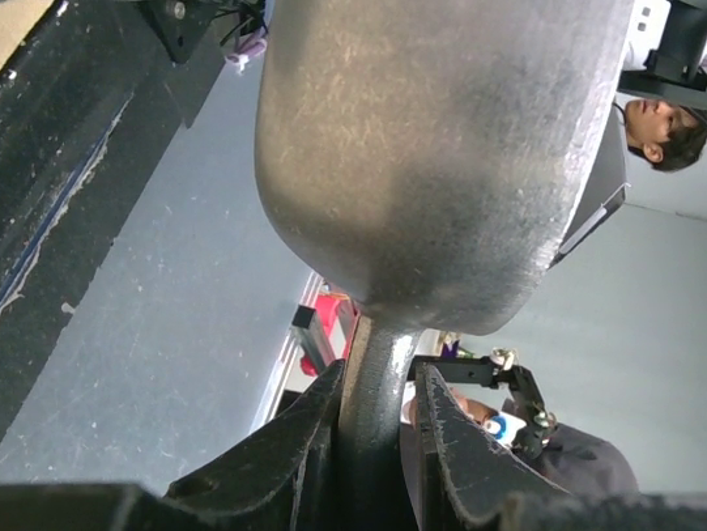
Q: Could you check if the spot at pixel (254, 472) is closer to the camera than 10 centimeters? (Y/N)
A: Y
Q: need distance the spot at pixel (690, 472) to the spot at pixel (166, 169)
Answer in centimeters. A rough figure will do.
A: 318 centimeters
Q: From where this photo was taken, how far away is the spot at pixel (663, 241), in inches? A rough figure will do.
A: 130 inches
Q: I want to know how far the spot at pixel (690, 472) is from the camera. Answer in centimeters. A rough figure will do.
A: 270 centimeters
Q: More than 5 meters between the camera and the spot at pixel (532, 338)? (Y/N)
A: N
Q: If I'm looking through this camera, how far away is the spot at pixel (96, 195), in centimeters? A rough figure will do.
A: 33 centimeters
